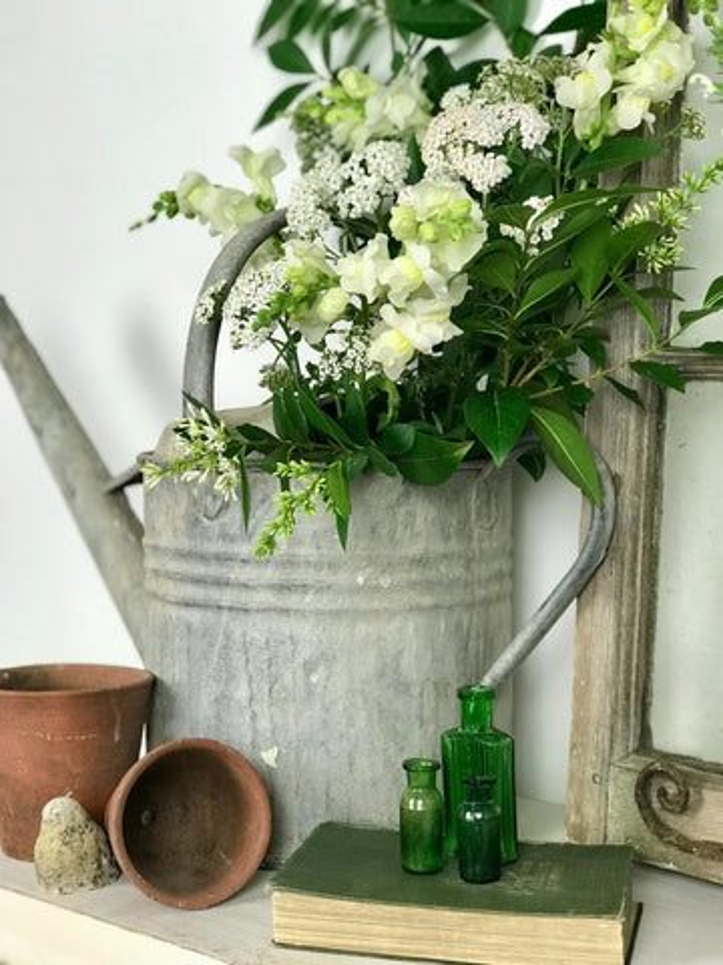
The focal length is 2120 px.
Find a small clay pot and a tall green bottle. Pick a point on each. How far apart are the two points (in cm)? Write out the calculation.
Small clay pot: pixel (189, 823), depth ~ 145.9 cm
Tall green bottle: pixel (476, 760), depth ~ 139.0 cm
Gap across the image ~ 20.1 cm
Depth gap = 145.9 - 139.0 = 6.9 cm
Straight-line distance = sqrt(gap across the image**2 + depth gap**2) = sqrt(20.1**2 + 6.9**2) = 21.3 cm
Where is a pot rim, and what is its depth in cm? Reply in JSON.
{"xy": [250, 851], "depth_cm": 142.8}
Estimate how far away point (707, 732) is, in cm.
142.3
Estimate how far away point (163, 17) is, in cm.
189.0
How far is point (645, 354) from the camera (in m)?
1.395
